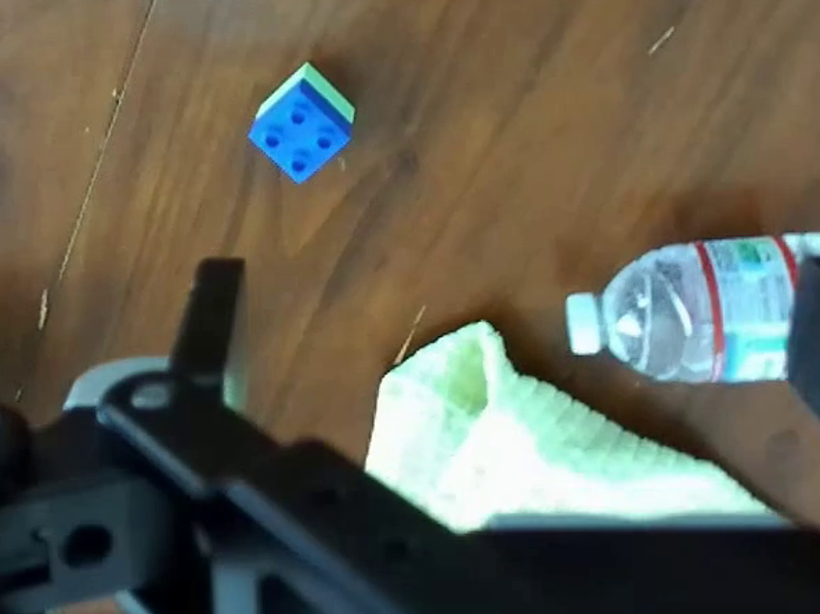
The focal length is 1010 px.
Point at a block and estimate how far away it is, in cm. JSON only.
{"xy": [303, 130], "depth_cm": 44.5}
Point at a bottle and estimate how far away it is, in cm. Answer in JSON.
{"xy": [746, 304], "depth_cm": 43.9}
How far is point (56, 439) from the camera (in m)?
0.12
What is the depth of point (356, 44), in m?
0.47
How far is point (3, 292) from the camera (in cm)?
54.2
